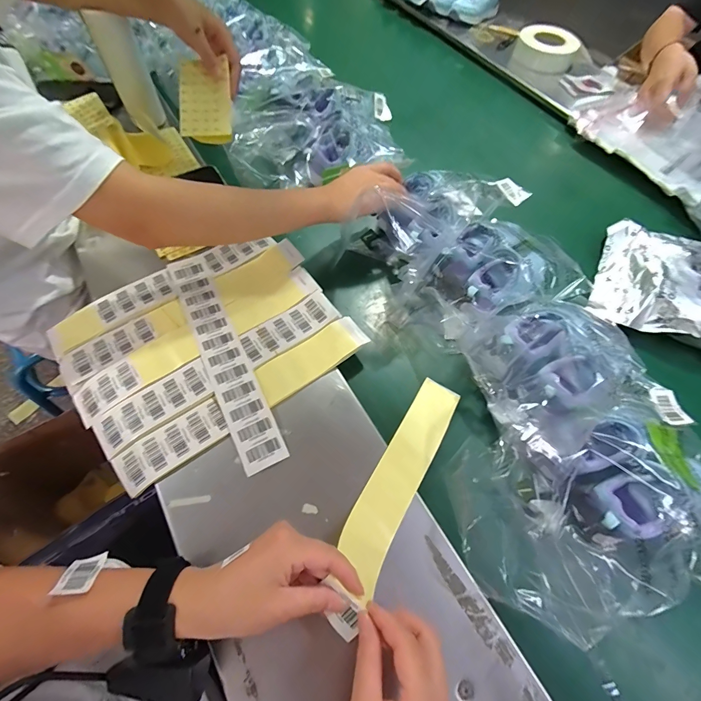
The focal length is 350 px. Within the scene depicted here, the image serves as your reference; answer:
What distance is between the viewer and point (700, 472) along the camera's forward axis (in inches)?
15.66

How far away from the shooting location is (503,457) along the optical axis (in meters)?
0.404

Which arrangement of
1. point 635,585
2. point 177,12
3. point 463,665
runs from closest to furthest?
point 463,665
point 635,585
point 177,12

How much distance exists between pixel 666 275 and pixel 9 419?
1.644 meters

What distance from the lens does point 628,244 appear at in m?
0.573

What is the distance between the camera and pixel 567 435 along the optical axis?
400 mm

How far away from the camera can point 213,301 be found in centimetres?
47.2

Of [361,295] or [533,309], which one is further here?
[361,295]

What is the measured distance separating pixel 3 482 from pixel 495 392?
100.9 cm

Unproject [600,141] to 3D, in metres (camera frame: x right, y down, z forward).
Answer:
(0.510, -0.426, 0.704)

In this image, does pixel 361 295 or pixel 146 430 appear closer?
pixel 146 430

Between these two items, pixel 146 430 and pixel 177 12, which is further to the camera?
pixel 177 12

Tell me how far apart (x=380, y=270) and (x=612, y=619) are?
1.647ft

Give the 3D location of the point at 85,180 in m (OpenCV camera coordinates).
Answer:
(-0.260, -0.166, 0.338)

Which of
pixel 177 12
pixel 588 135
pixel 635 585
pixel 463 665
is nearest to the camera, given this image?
pixel 463 665

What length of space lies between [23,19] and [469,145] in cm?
92.7

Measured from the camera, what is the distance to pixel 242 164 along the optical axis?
578mm

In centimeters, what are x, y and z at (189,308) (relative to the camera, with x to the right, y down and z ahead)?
(-21.7, -5.7, 46.5)

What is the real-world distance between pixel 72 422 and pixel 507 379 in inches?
34.63

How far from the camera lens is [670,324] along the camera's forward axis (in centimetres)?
49.3

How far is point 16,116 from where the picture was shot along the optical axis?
1.014ft

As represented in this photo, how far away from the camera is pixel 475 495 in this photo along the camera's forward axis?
359 millimetres

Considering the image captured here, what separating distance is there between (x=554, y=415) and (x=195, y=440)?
1.387ft
